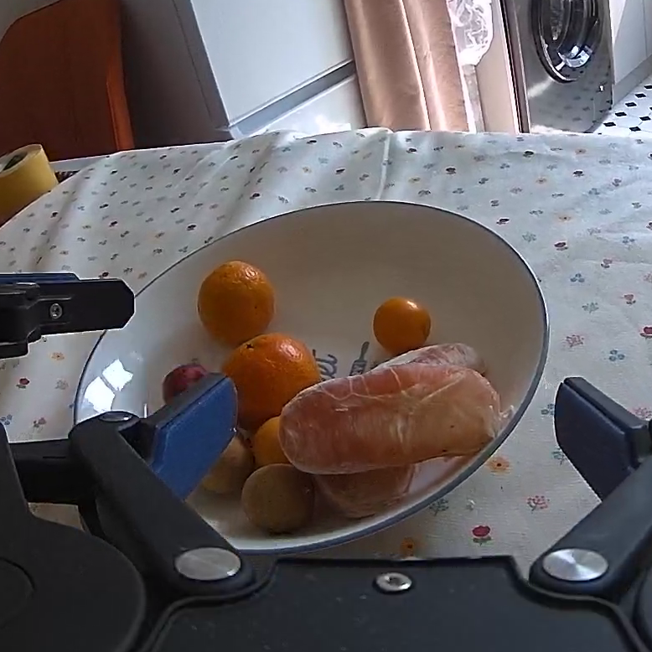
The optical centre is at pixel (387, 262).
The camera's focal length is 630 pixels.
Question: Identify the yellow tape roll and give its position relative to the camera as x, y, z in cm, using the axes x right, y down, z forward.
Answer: [-36.4, -5.5, 52.9]

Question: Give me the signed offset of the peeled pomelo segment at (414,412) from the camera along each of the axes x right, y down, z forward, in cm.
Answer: [0.7, 5.8, 19.8]

